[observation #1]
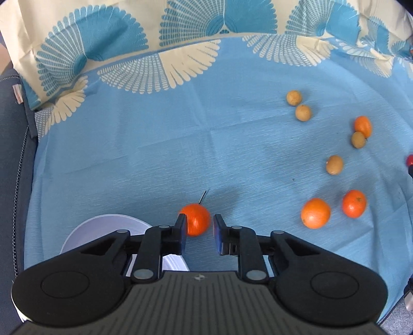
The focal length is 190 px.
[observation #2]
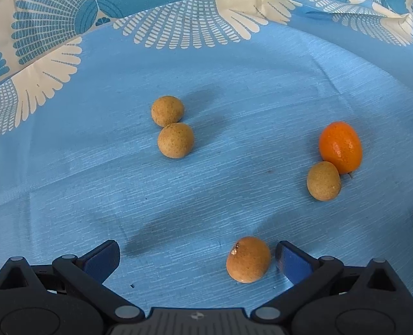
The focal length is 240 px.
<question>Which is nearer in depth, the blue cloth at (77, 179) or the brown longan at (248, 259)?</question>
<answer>I'd say the brown longan.</answer>
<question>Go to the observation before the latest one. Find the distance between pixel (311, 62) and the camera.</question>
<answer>Roughly 31cm from the viewpoint.</answer>
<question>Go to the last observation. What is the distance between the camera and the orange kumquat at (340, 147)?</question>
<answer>15cm.</answer>
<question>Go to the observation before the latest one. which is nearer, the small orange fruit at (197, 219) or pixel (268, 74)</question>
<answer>The small orange fruit at (197, 219), it seems.</answer>
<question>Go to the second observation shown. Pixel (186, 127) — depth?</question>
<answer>I'd estimate 17cm.</answer>
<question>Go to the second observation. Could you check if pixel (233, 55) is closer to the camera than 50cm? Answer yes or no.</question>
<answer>Yes.</answer>
